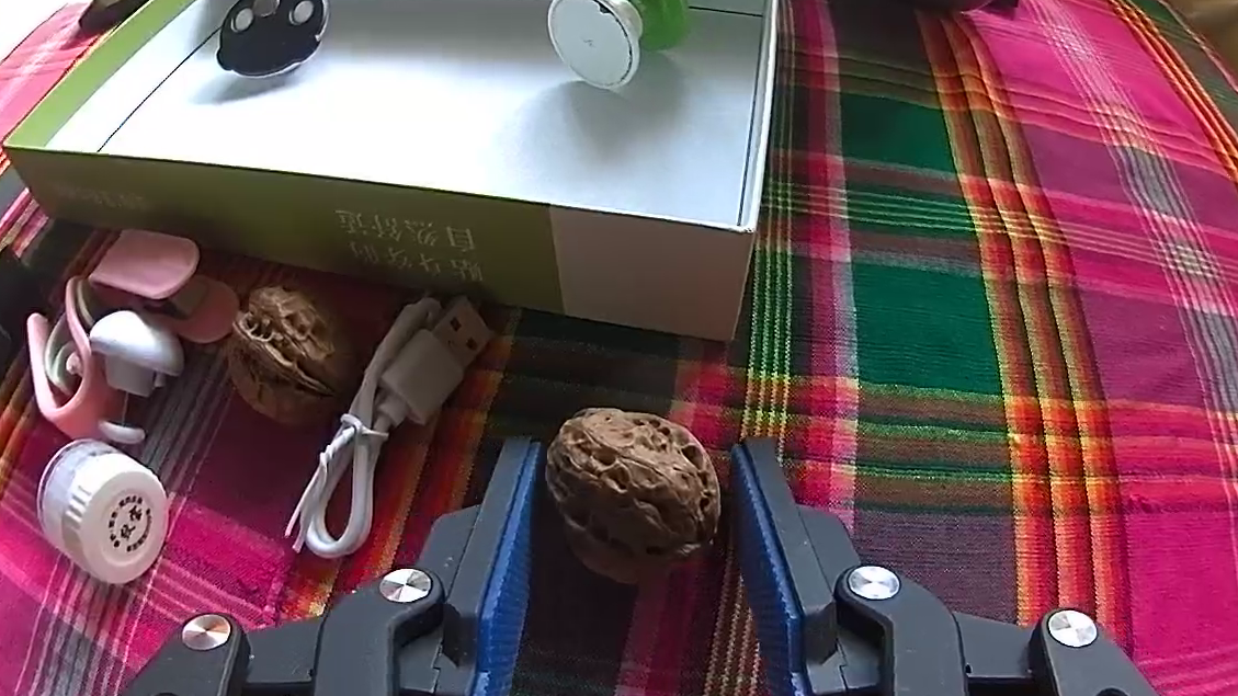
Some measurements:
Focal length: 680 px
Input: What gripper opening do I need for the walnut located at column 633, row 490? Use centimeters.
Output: 2.7
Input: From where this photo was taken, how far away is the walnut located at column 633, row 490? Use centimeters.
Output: 10.4
